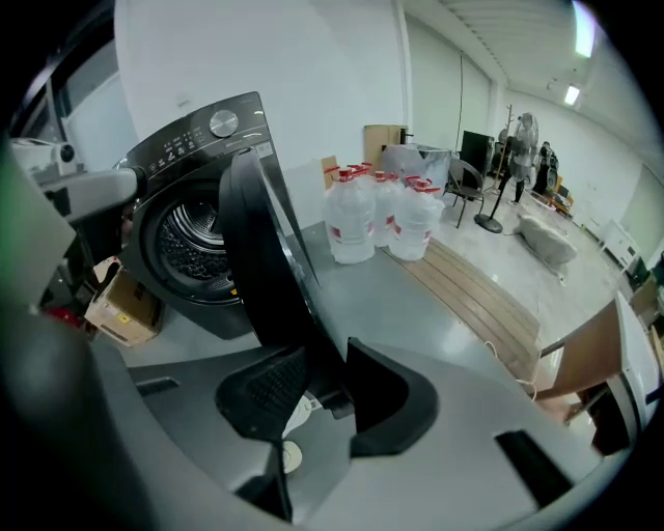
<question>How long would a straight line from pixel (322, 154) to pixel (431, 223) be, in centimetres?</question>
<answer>105.0 cm</answer>
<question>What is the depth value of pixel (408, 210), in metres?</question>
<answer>0.837 m</answer>
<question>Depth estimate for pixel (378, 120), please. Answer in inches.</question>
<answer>46.8 in</answer>
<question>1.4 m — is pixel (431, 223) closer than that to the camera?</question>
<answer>Yep</answer>
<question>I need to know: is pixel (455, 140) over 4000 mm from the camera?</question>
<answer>Nope</answer>
